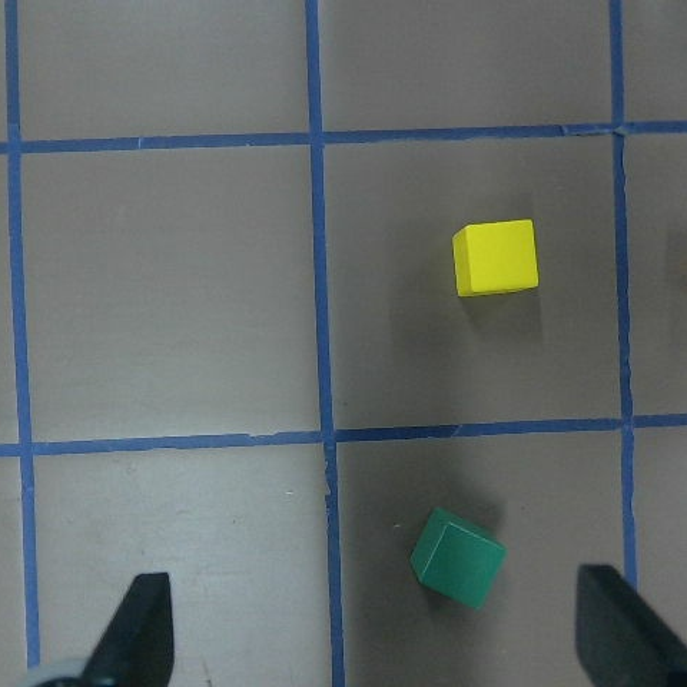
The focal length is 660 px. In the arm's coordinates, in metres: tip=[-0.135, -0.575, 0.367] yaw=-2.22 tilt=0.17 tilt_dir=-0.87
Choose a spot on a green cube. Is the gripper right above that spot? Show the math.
Green cube: pixel (458, 558)
Spot straight below the gripper: (321, 440)
Offset right in the picture ≈ 0.096 m
Offset up in the picture ≈ -0.082 m
Picture right, in the arm's axes = (cos(yaw), sin(yaw)) = (cos(-2.22), sin(-2.22)) = (-0.605, -0.797)
Picture up, in the arm's axes = (-sin(yaw), cos(yaw)) = (0.797, -0.605)
Move = offset right · picture right + offset up · picture up = 0.096 · (-0.605, -0.797) + (-0.082) · (0.797, -0.605) = (-0.123, -0.027) m
Target = tip + move = (-0.135, -0.575) + (-0.123, -0.027) = (-0.258, -0.602) m
Distance to move = √((-0.123)² + (-0.027)²) = 0.126 m
Lined up (within 0.02 m)? 0.126 ≥ 0.02, so no
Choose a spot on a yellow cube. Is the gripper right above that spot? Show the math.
Yellow cube: pixel (495, 251)
Spot straight below the gripper: (321, 440)
Offset right in the picture ≈ 0.128 m
Offset up in the picture ≈ 0.140 m
Picture right, in the arm's axes = (cos(yaw), sin(yaw)) = (cos(-2.22), sin(-2.22)) = (-0.605, -0.797)
Picture up, in the arm's axes = (-sin(yaw), cos(yaw)) = (0.797, -0.605)
Move = offset right · picture right + offset up · picture up = 0.128 · (-0.605, -0.797) + 0.140 · (0.797, -0.605) = (0.034, -0.187) m
Target = tip + move = (-0.135, -0.575) + (0.034, -0.187) = (-0.101, -0.762) m
Distance to move = √(0.034² + (-0.187)²) = 0.190 m
Lined up (within 0.02 m)? 0.190 ≥ 0.02, so no
